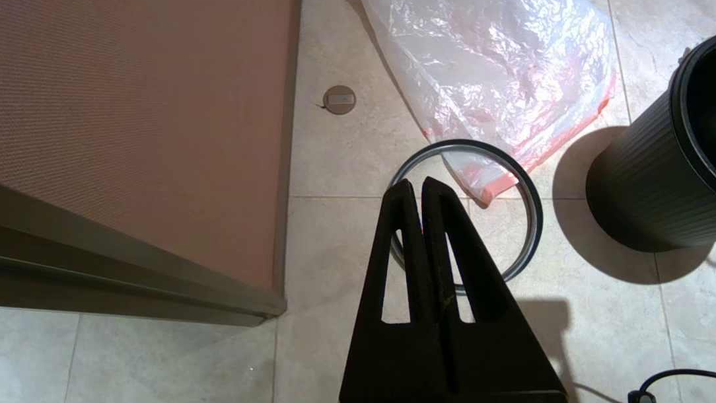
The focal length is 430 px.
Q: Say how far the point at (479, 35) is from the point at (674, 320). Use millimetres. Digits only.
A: 588
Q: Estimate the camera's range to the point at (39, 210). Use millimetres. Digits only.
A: 175
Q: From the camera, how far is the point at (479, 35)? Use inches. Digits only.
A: 30.9
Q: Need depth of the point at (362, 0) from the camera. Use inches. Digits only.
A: 32.4
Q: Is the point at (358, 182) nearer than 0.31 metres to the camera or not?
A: no
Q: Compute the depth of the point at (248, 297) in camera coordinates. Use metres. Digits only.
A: 0.453
